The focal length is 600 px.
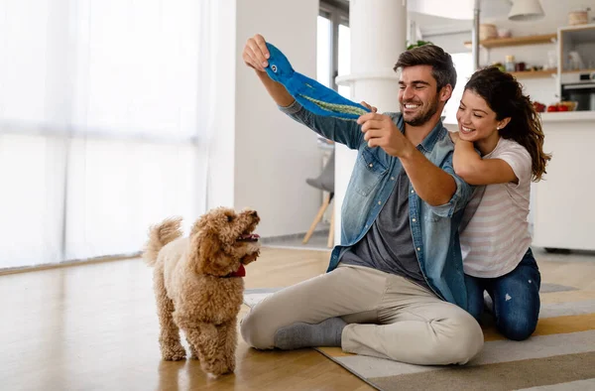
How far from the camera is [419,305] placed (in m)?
1.74

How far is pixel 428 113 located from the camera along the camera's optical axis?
1801 mm

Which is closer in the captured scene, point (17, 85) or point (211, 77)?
point (17, 85)

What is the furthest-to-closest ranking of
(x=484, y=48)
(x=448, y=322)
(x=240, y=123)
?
(x=484, y=48) > (x=240, y=123) > (x=448, y=322)

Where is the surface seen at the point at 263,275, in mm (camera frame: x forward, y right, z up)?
(3215, -183, -426)

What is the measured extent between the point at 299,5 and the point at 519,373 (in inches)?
166

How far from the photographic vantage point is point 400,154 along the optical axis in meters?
1.49

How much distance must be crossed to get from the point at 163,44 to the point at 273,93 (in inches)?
98.1

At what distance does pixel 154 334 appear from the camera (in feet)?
6.48

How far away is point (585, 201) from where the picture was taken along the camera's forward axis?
167 inches

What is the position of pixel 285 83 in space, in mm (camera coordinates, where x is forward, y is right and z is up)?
(1689, -35, 313)

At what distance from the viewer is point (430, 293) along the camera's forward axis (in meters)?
1.81

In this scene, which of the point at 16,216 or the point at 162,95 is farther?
the point at 162,95

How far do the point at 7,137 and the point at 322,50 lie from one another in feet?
12.1

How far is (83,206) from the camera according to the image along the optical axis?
3.56 metres

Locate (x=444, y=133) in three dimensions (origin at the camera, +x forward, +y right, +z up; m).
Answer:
(1.88, 0.46, 0.19)

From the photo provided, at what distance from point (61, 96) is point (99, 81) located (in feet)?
0.92

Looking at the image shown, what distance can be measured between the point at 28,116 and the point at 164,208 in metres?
1.12

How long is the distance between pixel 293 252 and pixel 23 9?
88.6 inches

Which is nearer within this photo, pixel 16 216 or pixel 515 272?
pixel 515 272

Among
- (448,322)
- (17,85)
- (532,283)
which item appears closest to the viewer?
(448,322)

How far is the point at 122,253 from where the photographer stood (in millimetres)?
3848

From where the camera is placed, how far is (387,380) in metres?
1.51
